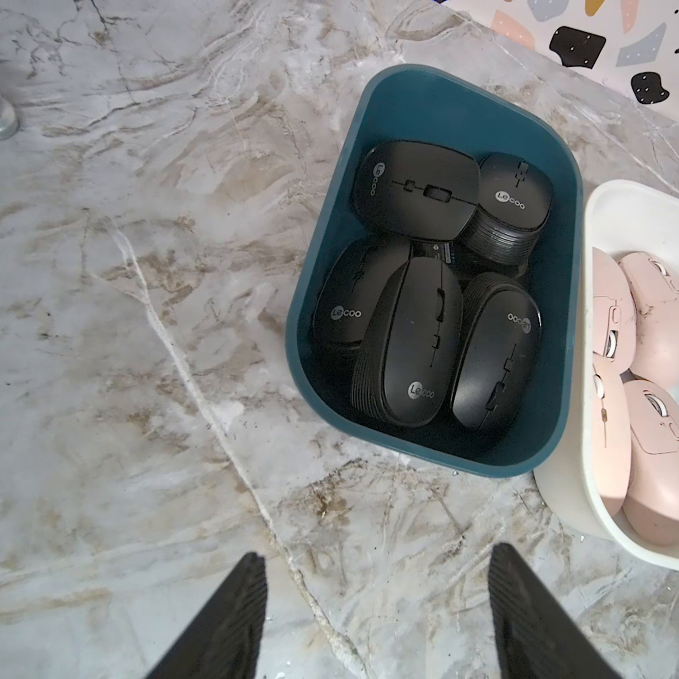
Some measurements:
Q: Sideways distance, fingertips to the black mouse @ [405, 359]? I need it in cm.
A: 1.8 centimetres right.
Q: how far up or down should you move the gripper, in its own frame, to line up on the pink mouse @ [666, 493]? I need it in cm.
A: 10.7 centimetres down.
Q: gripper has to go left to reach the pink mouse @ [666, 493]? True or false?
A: False.
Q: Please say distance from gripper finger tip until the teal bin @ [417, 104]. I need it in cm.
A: 28.6 centimetres.
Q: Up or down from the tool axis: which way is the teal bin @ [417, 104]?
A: Up.
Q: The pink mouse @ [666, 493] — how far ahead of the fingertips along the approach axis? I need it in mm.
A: 127 millimetres.
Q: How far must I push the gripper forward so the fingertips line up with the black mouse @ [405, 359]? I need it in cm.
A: 11.1 centimetres.
